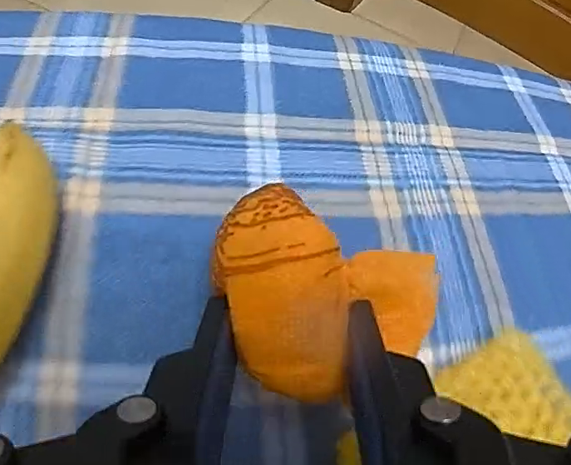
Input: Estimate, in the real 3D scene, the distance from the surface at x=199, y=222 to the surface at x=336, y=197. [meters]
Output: 0.053
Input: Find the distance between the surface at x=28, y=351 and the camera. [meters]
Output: 0.136
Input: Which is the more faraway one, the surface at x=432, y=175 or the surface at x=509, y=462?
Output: surface at x=432, y=175
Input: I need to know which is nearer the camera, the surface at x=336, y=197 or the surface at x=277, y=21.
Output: surface at x=336, y=197
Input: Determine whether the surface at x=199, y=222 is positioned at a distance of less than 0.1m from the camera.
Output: no
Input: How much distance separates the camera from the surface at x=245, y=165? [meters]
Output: 0.191
